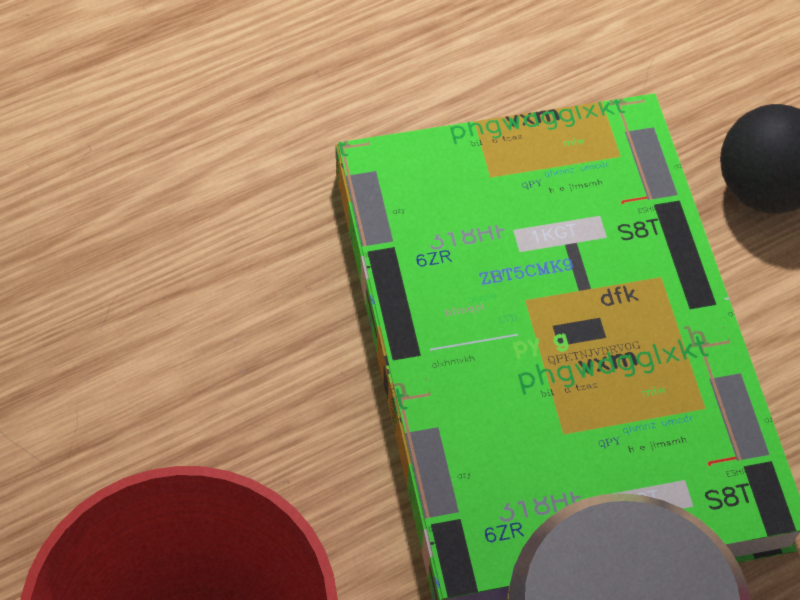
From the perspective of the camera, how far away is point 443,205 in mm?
616

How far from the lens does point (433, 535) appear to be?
0.548m

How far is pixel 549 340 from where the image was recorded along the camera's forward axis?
1.927 feet

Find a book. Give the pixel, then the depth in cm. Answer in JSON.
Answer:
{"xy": [555, 335], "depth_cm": 58.8}

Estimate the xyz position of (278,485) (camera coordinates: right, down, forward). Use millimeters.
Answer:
(-44, 67, 580)

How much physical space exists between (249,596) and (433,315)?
0.126 metres

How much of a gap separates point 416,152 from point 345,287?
0.196 ft

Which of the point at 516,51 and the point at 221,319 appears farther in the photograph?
the point at 516,51

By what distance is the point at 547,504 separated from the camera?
55.4cm

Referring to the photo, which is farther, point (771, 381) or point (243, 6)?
point (243, 6)

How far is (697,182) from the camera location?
651 millimetres

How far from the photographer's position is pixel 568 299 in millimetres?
596

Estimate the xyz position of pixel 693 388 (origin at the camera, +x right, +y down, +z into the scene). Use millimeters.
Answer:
(105, 32, 579)

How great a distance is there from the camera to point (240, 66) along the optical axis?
0.676m

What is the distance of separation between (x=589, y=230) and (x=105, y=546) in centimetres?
22.5

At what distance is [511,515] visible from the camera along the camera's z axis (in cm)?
55.2

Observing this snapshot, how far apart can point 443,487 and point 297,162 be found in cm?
16.3

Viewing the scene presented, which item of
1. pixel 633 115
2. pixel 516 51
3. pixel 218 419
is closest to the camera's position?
pixel 218 419
